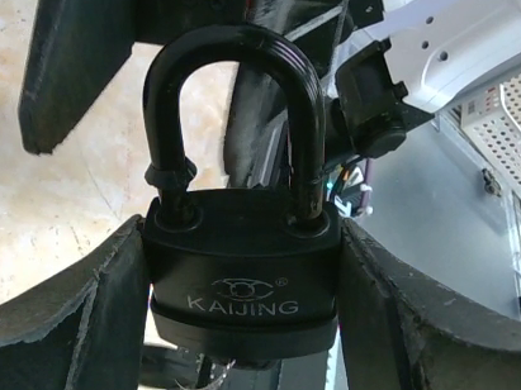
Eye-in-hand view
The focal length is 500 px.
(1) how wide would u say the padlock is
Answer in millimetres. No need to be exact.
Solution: My estimate is 41mm.
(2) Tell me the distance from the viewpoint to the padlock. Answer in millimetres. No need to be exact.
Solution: The depth is 120mm.
